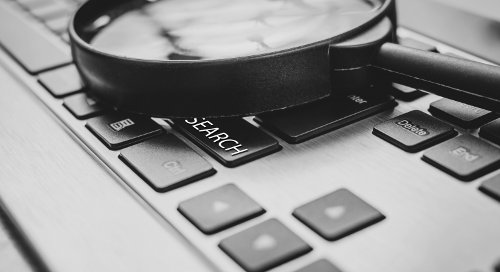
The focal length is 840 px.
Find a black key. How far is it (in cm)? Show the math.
Location: (323, 115)
Endpoints: (264, 127), (393, 99)
Size in the image = √((393 − 264)² + (127 − 99)²) = 132 px
True size ≈ 3.0 cm
Distance = focal length × true size / size in the image = 840 × 3.0 / 132 = 19.1 cm
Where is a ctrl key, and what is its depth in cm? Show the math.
Location: (166, 163)
Endpoints: (120, 154), (215, 171)
Size in the image = √((215 − 120)² + (171 − 154)²) = 97 px
True size ≈ 2.1 cm
Distance = focal length × true size / size in the image = 840 × 2.1 / 97 = 18.2 cm
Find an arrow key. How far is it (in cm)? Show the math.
Location: (337, 215)
Endpoints: (293, 215), (381, 213)
Size in the image = √((381 − 293)² + (215 − 213)²) = 88 px
True size ≈ 1.7 cm
Distance = focal length × true size / size in the image = 840 × 1.7 / 88 = 16.2 cm
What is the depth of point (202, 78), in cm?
18.8
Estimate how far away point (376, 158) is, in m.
0.180
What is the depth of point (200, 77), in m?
0.188
